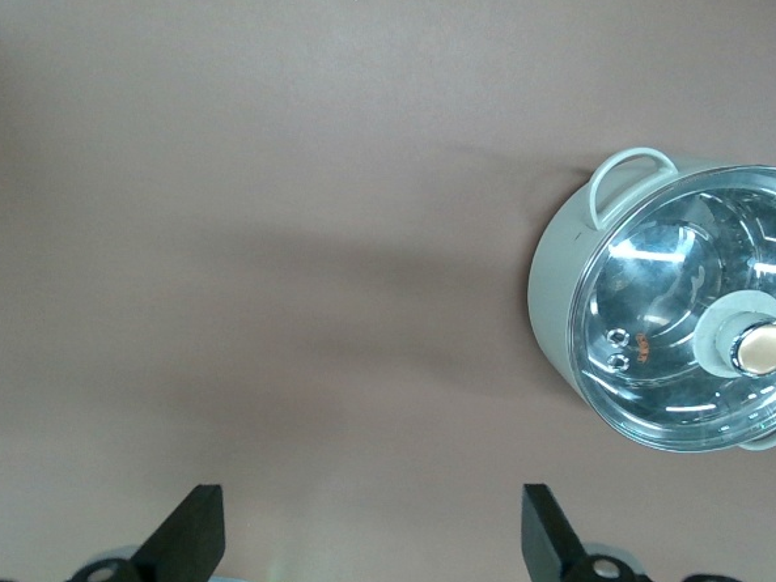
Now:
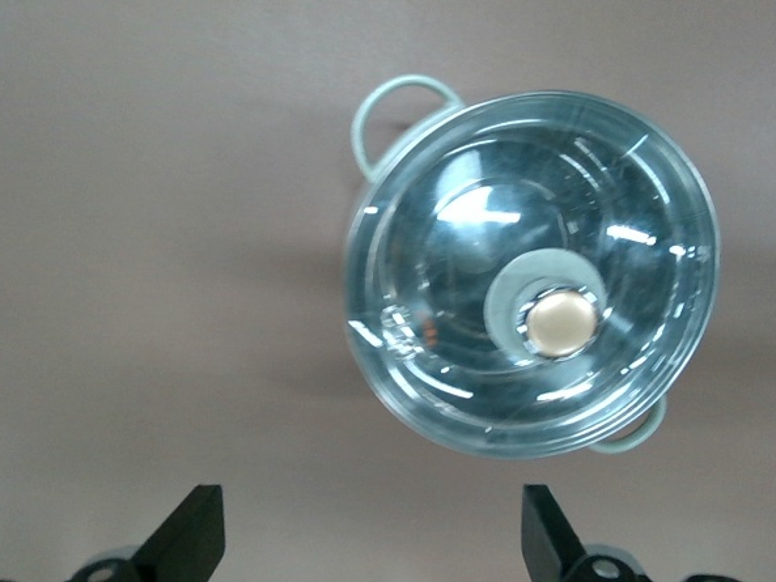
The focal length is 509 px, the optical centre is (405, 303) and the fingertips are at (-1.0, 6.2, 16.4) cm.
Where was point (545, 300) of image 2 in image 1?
[755, 332]
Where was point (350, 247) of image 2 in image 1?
[582, 280]
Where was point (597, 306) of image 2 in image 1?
out of view
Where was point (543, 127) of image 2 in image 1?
[736, 189]
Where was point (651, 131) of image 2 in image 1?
out of view
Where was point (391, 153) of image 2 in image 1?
[617, 206]
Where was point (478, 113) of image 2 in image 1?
[693, 178]
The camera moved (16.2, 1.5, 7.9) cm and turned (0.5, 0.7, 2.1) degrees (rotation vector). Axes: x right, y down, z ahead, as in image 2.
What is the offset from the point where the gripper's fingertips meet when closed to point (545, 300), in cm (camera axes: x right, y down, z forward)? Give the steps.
Same point in image 1: (755, 332)
Lens distortion: small
With the camera's turn undone = (755, 332) rotated by (-0.5, -0.7, -2.1) degrees = (747, 324)
Parallax in x = 747 - 545 = 202 px
Pixels from centre = 747 - 405 = 342 px
Depth = (focal length * move right - pixels from centre * move ahead) / parallax = (509 * 16.2 - 342 * 7.9) / 202 = (8245.8 - 2701.8) / 202 = 5544 / 202 = 27.4 cm
Right of the camera = (x - centre x) * depth / focal length = (545 - 405) * 27.4 / 509 = 7.5 cm
Down from the camera = (y - centre y) * depth / focal length = (300 - 303) * 27.4 / 509 = -0.2 cm
Offset = (right, down, depth) - fingertips = (7.5, -0.2, 27.4) - (-1.0, 6.2, 16.4) = (8.5, -6.4, 11.0) cm
Between the fingers? no
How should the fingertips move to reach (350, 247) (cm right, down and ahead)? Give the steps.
Same point in image 1: (582, 280)
Lens distortion: small
With the camera's turn undone = (582, 280) rotated by (-0.5, -0.7, -2.1) degrees = (574, 278)
Parallax in x = 574 - 350 = 224 px
Pixels from centre = 574 - 405 = 169 px
Depth = (focal length * move right - pixels from centre * move ahead) / parallax = (509 * 16.2 - 169 * 7.9) / 224 = (8245.8 - 1335.1) / 224 = 6910.7 / 224 = 30.9 cm
Right of the camera = (x - centre x) * depth / focal length = (350 - 405) * 30.9 / 509 = -3.3 cm
Down from the camera = (y - centre y) * depth / focal length = (247 - 303) * 30.9 / 509 = -3.4 cm
Offset = (right, down, depth) - fingertips = (-3.3, -3.4, 30.9) - (-1.0, 6.2, 16.4) = (-2.3, -9.6, 14.5) cm
Between the fingers? no
